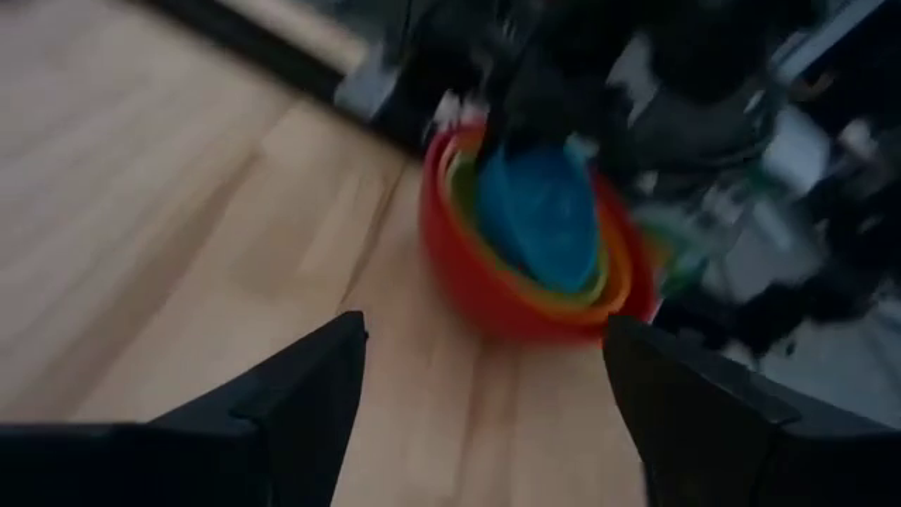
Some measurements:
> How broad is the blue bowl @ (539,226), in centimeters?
Close to 10.9 centimeters.
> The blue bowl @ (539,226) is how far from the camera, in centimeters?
Estimated at 39.2 centimeters.
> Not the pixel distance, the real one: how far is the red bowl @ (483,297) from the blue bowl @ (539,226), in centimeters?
About 8.3 centimeters.
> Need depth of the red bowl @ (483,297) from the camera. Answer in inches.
Roughly 14.3 inches.
